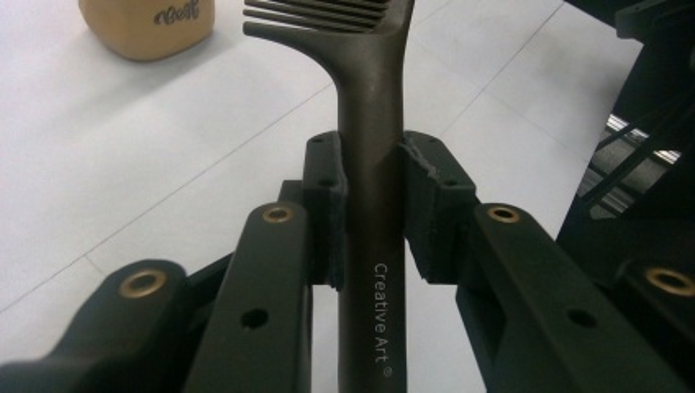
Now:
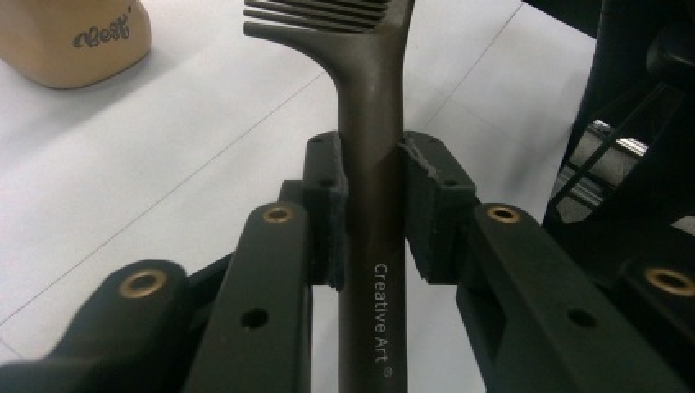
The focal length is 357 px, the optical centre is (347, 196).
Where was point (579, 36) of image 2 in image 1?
[620, 38]
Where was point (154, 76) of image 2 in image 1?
[215, 54]
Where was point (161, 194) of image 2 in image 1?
[219, 157]
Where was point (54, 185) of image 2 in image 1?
[131, 143]
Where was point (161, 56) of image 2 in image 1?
[221, 37]
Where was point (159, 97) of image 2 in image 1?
[219, 73]
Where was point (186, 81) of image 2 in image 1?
[242, 60]
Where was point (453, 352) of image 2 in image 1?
hidden
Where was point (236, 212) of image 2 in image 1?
[284, 177]
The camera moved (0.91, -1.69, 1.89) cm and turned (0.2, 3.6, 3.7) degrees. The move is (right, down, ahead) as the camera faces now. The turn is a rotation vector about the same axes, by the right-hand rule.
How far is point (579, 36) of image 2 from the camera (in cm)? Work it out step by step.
Match in image 1: (620, 38)
Lens distortion: small
Without the rotation = (620, 38) rotated by (-0.2, -3.6, -3.7) degrees = (576, 30)
Disparity in y = 30 - 36 = -6 px, too small to triangulate
Depth by eye ~ 43.2 cm
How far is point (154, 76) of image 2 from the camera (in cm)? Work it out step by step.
Match in image 1: (215, 54)
Lens distortion: small
Without the rotation = (215, 54) rotated by (-0.2, -3.6, -3.7) degrees = (180, 61)
Disparity in x = 180 - 154 = 26 px
Pixels from centre = 180 - 347 = -167 px
Depth = (focal length * move right - pixels from centre * move ahead) / disparity = (357 * 0.91 - (-167) * 1.89) / 26 = (324.87 - (-315.63)) / 26 = 640.5 / 26 = 24.6 cm
